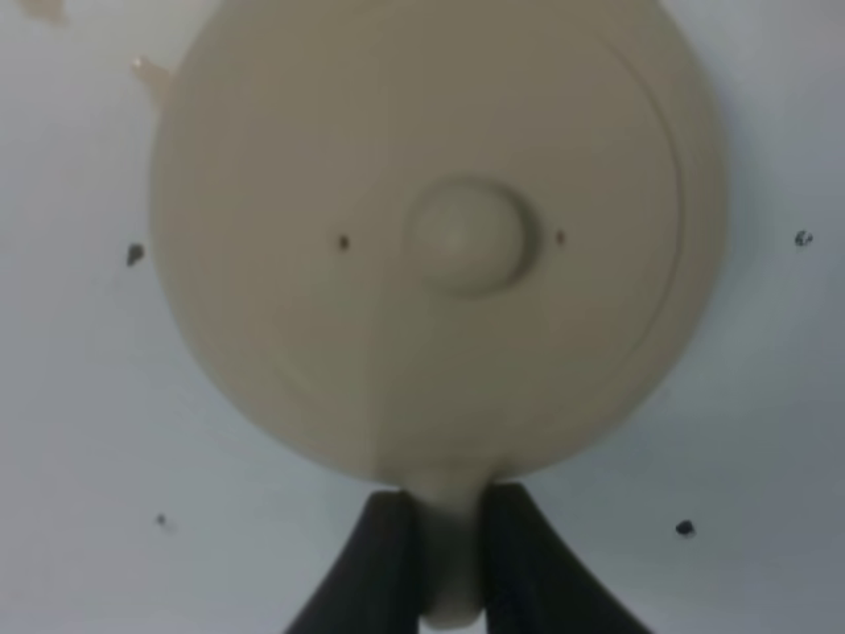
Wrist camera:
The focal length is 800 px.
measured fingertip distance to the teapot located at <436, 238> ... 5.5 cm
